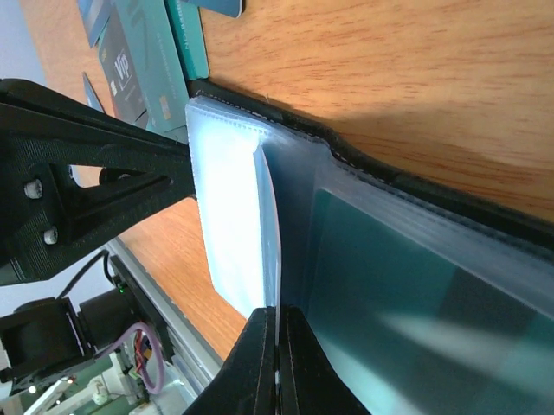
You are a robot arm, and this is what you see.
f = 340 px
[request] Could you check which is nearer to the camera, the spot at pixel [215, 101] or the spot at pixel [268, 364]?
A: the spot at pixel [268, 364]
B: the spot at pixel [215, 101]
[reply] A
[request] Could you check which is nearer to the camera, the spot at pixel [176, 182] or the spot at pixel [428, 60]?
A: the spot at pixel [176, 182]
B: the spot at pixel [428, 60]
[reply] B
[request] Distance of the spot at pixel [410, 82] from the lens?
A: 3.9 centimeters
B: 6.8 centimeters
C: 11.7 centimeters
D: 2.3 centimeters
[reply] B
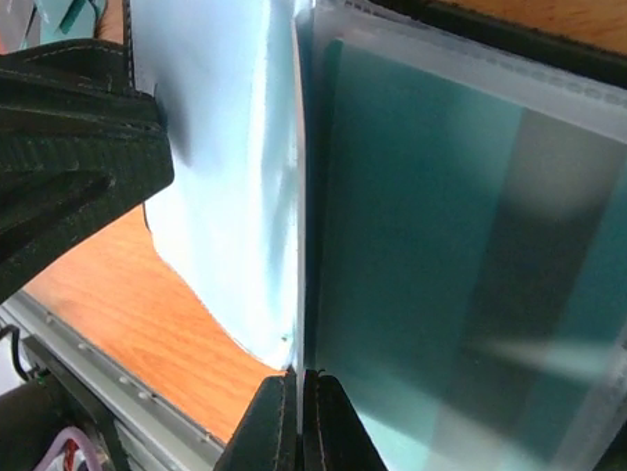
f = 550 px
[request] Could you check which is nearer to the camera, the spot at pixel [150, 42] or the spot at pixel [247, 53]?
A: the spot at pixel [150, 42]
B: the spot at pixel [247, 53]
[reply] B
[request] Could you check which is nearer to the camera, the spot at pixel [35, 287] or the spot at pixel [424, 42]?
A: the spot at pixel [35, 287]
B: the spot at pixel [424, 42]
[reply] B
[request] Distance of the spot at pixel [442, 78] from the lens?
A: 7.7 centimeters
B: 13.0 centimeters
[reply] A
